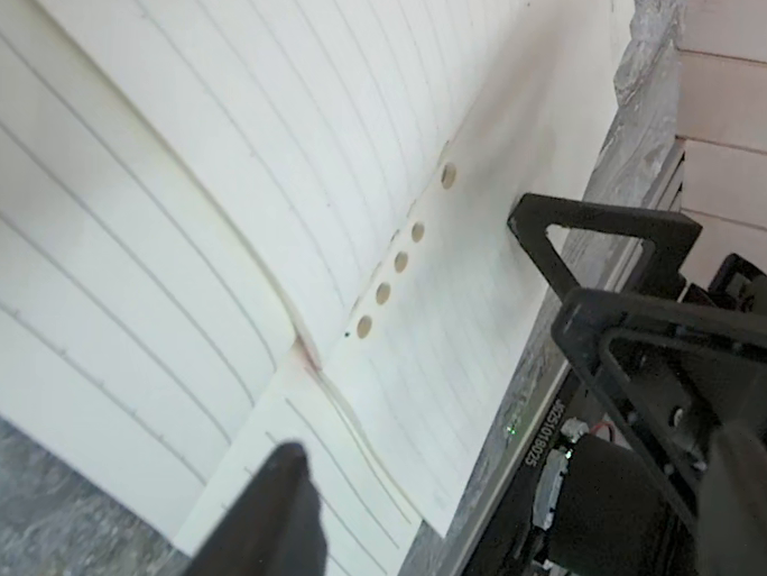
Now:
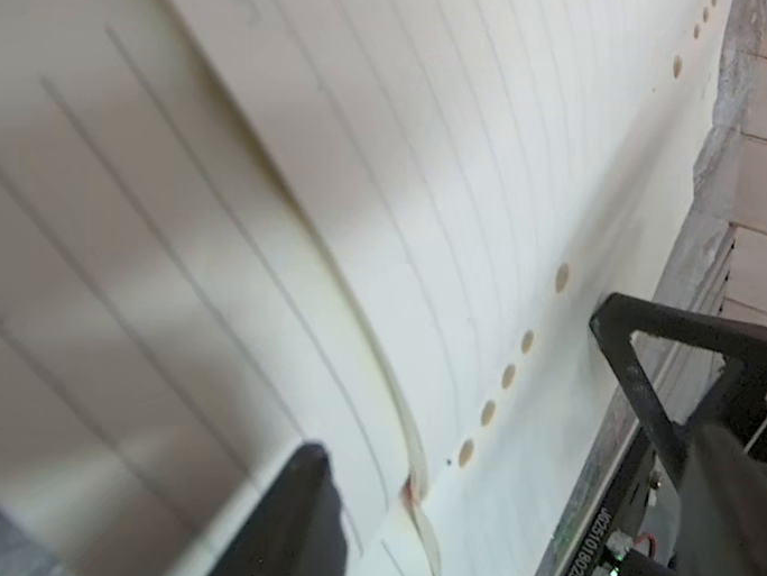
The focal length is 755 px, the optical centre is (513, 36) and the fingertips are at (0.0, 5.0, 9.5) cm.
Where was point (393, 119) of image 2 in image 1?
[219, 36]
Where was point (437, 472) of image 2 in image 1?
[331, 341]
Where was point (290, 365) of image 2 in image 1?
[149, 237]
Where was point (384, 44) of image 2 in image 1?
out of view
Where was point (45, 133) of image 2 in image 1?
out of view
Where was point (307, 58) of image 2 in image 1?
out of view
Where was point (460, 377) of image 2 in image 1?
[329, 254]
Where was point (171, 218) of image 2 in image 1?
[0, 101]
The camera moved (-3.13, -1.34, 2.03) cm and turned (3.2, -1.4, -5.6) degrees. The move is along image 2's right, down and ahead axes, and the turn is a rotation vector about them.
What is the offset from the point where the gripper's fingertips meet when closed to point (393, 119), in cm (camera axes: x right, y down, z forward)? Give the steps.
Same point in image 1: (219, 36)
Lens distortion: small
Without the rotation = (219, 36) rotated by (-3.2, 1.4, 5.6) degrees = (239, 50)
Shift in x = 239 - 393 = -154 px
Pixels from centre = 239 - 513 = -274 px
Depth = (focal length * move right - pixels from centre * move ahead) / shift = (755 * (-3.13) - (-274) * 2.03) / (-154) = (-2363.15 - (-556.22)) / (-154) = -1806.93 / (-154) = 11.7 cm
Right of the camera = (x - centre x) * depth / focal length = (393 - 513) * 11.7 / 755 = -1.9 cm
Down from the camera = (y - centre y) * depth / focal length = (119 - 36) * 11.7 / 755 = 1.3 cm
From the fingertips = (right, down, depth) - fingertips = (-1.9, 1.3, 11.7) - (0.0, 5.0, 9.5) = (-1.9, -3.7, 2.2) cm
Between the fingers? no
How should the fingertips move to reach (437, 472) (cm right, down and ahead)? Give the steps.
Same point in image 1: (331, 341)
Lens distortion: small
Without the rotation = (331, 341) rotated by (-3.2, 1.4, 5.6) degrees = (315, 370)
Shift in x = 315 - 437 = -122 px
Pixels from centre = 315 - 513 = -198 px
Depth = (focal length * move right - pixels from centre * move ahead) / shift = (755 * (-3.13) - (-198) * 2.03) / (-122) = (-2363.15 - (-401.94)) / (-122) = -1961.21 / (-122) = 16.1 cm
Right of the camera ~ -1.6 cm
Down from the camera ~ 8.7 cm
From the fingertips = (right, down, depth) - fingertips = (-1.6, 8.7, 16.1) - (0.0, 5.0, 9.5) = (-1.6, 3.7, 6.6) cm
Between the fingers? no
